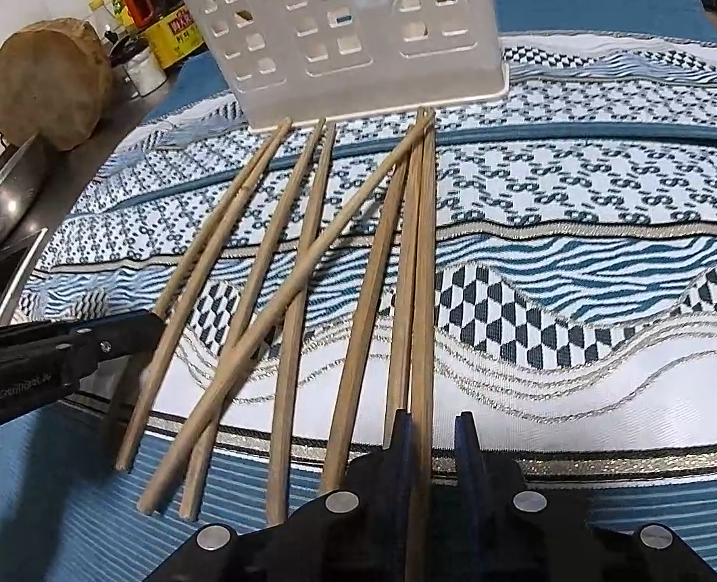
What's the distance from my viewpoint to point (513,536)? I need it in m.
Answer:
I'd estimate 0.067m.
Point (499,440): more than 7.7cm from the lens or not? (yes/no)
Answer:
Yes.
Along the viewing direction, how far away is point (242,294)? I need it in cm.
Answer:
About 19.6cm.
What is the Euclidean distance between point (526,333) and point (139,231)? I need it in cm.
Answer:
Best guess: 27.3cm.
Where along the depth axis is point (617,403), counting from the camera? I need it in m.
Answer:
Estimated at 0.115m.
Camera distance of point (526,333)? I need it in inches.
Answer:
5.5in, roughly.
